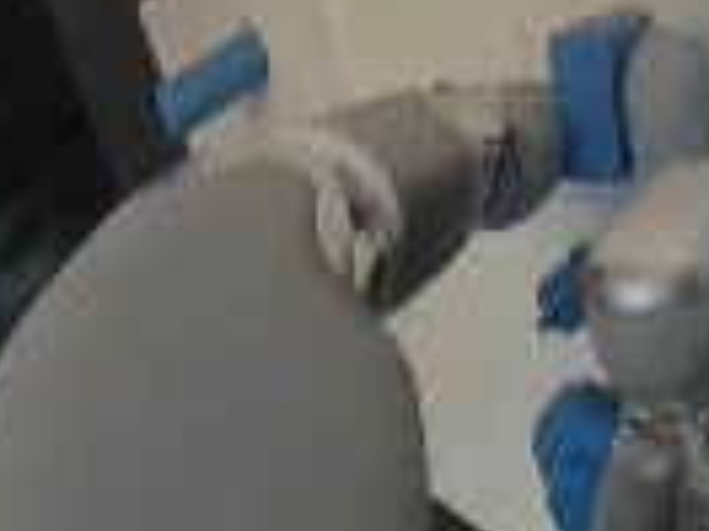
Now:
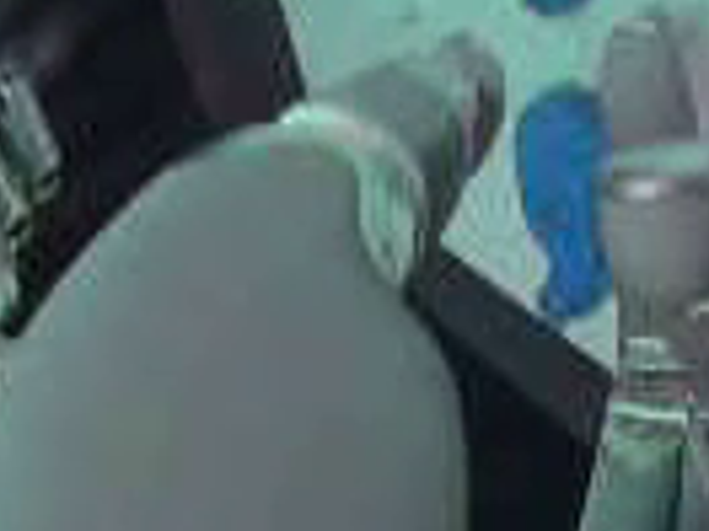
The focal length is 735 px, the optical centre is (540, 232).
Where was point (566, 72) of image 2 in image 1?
[586, 378]
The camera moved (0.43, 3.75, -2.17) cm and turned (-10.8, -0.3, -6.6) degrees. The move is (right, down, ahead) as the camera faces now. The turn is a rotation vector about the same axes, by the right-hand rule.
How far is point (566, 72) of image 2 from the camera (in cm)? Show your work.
In image 1: (586, 378)
Lens distortion: too large to triangulate
Depth ~ 23.9 cm
